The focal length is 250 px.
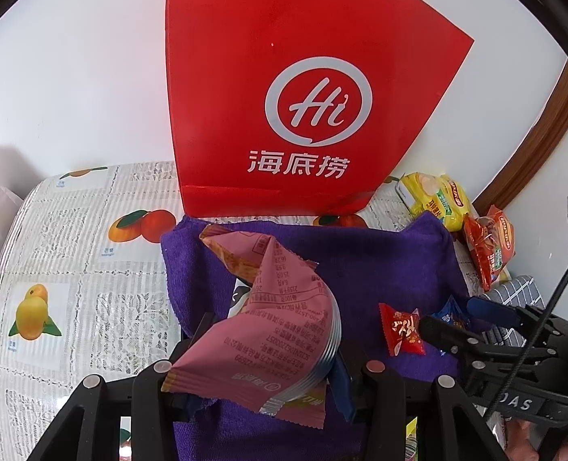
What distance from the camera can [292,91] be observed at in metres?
0.160

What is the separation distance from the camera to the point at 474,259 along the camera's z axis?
1.090ft

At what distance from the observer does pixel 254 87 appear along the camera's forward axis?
15.3 centimetres

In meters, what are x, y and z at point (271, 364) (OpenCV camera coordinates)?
(-0.003, 0.042, 0.069)

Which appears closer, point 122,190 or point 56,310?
point 56,310

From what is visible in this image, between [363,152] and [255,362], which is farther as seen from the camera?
[363,152]

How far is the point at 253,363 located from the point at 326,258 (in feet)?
0.664

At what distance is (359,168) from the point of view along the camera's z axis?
242 millimetres

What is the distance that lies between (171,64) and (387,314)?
277 millimetres

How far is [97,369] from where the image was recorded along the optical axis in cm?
14.6

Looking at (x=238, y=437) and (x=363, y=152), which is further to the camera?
(x=363, y=152)

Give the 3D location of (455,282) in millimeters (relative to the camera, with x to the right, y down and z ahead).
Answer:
(228, 61, 265)

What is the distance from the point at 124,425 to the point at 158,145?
13.04 inches

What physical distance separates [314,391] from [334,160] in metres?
0.198

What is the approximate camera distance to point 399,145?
22.1 centimetres

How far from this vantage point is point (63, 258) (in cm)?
19.8

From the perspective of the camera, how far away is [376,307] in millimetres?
245

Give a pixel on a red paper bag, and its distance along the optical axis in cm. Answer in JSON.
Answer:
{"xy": [292, 75], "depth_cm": 14.8}

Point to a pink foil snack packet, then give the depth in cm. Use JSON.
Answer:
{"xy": [272, 331], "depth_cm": 7.2}
